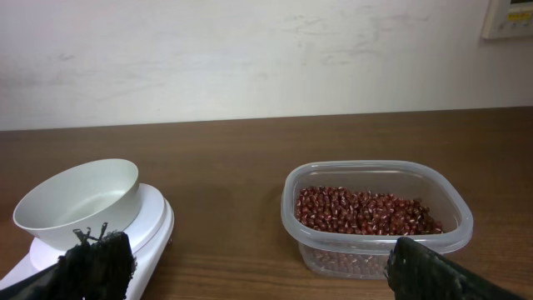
The forward offset of the scale @ [148, 230] from the gripper's fingertips along the gripper's axis is 0.162m.
The distance separating the bowl @ [87, 197] from the fingertips is 0.337m.
Seen from the wrist camera, the scale @ [148, 230] is offset from the fingertips by 0.129m to the left.
